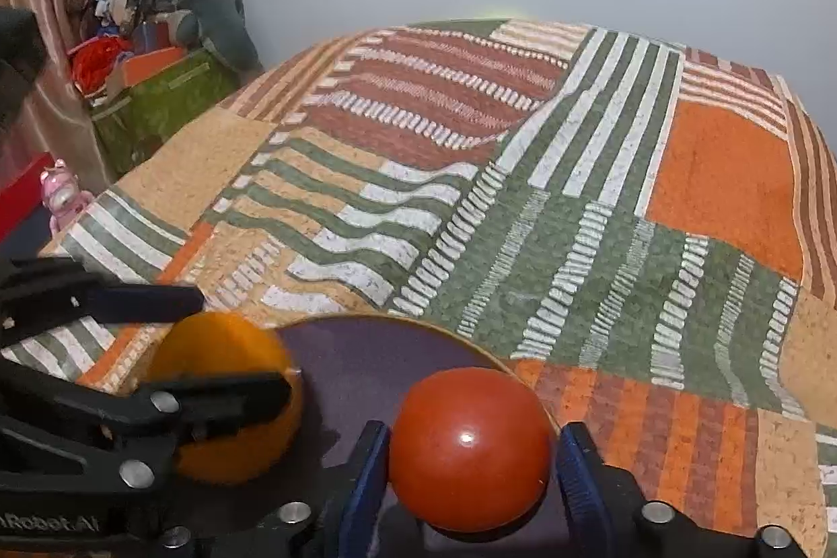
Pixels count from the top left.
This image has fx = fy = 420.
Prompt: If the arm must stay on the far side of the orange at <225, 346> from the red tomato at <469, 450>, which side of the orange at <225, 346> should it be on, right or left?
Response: left

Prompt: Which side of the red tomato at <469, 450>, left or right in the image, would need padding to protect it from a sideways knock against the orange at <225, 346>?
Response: left

